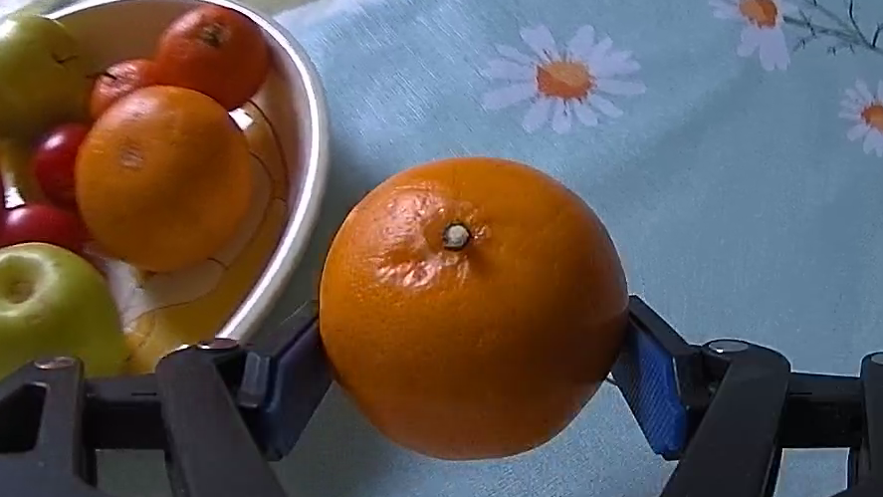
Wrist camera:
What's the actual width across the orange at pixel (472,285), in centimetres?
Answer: 5.4 cm
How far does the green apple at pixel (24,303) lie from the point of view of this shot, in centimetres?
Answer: 16.8 cm
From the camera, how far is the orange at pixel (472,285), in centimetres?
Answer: 11.7 cm
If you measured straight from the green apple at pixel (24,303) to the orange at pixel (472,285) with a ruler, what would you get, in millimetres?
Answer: 131 mm
